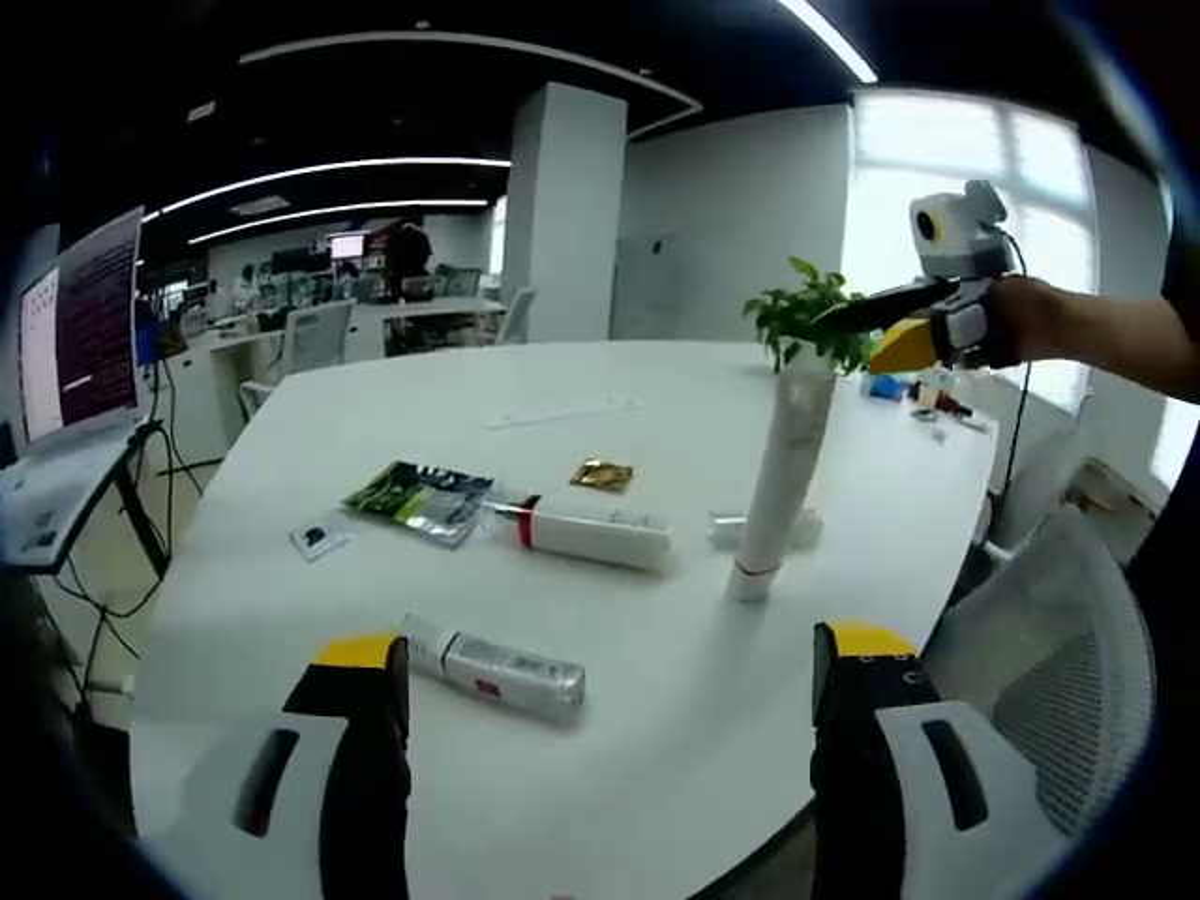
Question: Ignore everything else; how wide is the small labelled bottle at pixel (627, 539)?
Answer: 1.7 inches

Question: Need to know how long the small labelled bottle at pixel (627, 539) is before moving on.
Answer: 6.3 inches

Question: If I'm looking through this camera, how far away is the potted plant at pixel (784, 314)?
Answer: 38.7 inches

